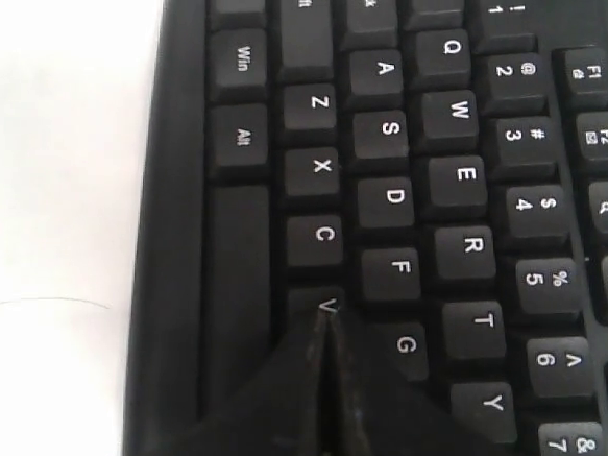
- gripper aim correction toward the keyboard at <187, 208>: Left 0.04 meters; up 0.03 meters
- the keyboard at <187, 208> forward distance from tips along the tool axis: 0.04 meters
